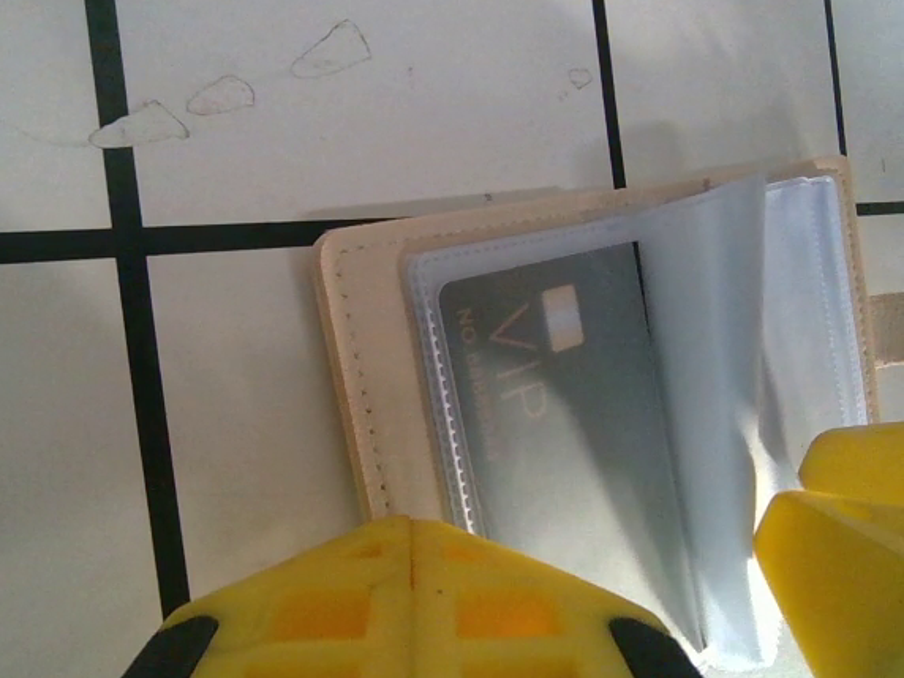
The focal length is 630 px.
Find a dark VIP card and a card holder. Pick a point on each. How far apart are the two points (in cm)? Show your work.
Dark VIP card: at (550, 353), depth: about 11.0 cm
Card holder: at (648, 519), depth: about 12.4 cm
Offset across the image: about 4.1 cm
Depth offset = 12.4 - 11.0 = 1.4 cm
Total distance = sqrt(offset across the image^2 + depth offset^2) = sqrt(4.1^2 + 1.4^2) = 4.3 cm
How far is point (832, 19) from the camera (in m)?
0.18
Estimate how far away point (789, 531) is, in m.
0.11
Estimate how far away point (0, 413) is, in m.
0.08
